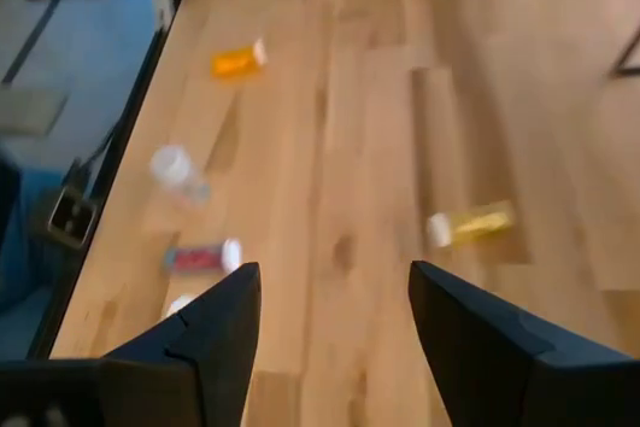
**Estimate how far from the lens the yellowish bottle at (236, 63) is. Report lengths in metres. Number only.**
0.463

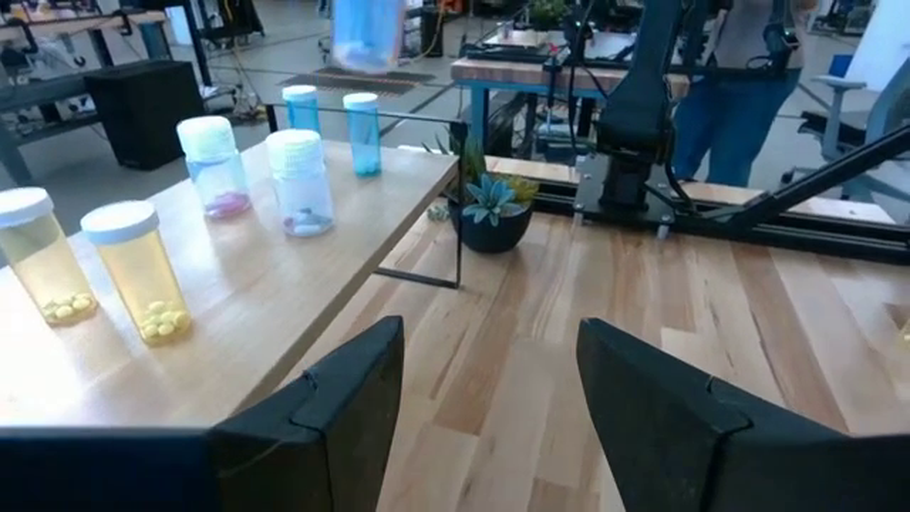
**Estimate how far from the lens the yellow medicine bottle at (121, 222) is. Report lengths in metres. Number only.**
0.186

